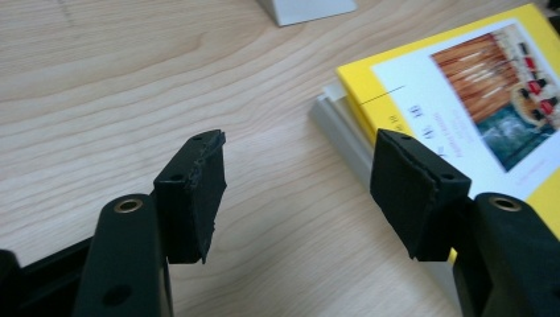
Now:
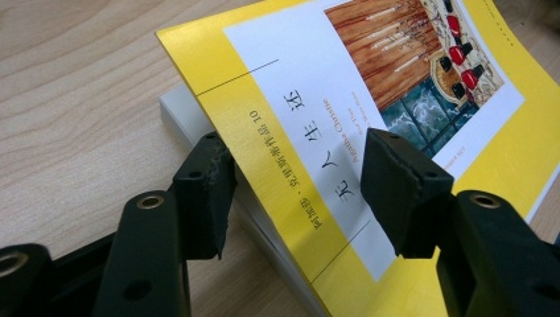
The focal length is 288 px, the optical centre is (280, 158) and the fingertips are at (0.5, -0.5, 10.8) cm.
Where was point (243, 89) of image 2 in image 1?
[385, 102]
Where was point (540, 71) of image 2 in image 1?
out of view
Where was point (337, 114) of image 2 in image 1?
[444, 123]
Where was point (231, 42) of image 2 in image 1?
[377, 74]
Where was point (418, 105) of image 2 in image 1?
[503, 122]
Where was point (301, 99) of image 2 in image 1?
[421, 111]
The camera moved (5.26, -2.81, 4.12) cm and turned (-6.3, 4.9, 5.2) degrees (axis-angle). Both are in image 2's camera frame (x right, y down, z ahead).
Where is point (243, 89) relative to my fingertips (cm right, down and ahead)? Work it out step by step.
Match in image 1: (385, 102)
Lens distortion: small
Without the rotation = (385, 102) rotated by (6.3, -4.9, -5.2) degrees = (354, 62)
Disparity in x = 354 - 243 = 111 px
Pixels from centre = 354 - 280 = 74 px
Depth = (focal length * move right - pixels from centre * move ahead) / disparity = (288 * 5.26 - 74 * 4.12) / 111 = (1514.88 - 304.88) / 111 = 1210 / 111 = 10.9 cm
Right of the camera = (x - centre x) * depth / focal length = (243 - 280) * 10.9 / 288 = -1.4 cm
Down from the camera = (y - centre y) * depth / focal length = (89 - 158) * 10.9 / 288 = -2.6 cm
From the fingertips = (right, down, depth) - fingertips = (-1.4, -2.6, 10.9) - (0.5, -0.5, 10.8) = (-1.9, -2.1, 0.1) cm
Would the fingertips close on that exact spot? no
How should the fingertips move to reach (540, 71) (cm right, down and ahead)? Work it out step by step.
Match in image 1: out of view, so can't triangulate
Estimated depth ≈ 19.8 cm
Right of the camera ≈ 18.1 cm
Down from the camera ≈ -6.0 cm
From the fingertips = (right, down, depth) - fingertips = (18.1, -6.0, 19.8) - (0.5, -0.5, 10.8) = (17.6, -5.5, 9.0) cm
Would the fingertips close on that exact spot? no
